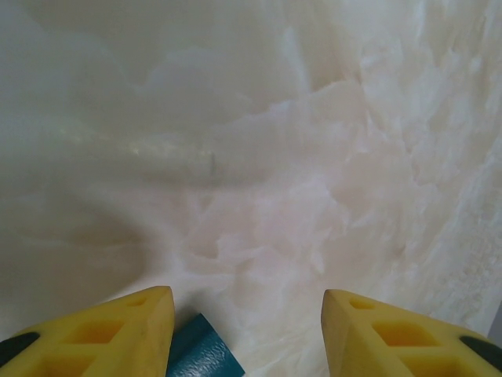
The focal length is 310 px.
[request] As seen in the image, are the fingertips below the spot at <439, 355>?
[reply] No.
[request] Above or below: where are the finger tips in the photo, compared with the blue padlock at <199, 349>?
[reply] The finger tips appear above the blue padlock at <199, 349> in the photo.
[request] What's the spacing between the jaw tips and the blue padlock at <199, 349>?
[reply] Around 2.9cm to the blue padlock at <199, 349>.
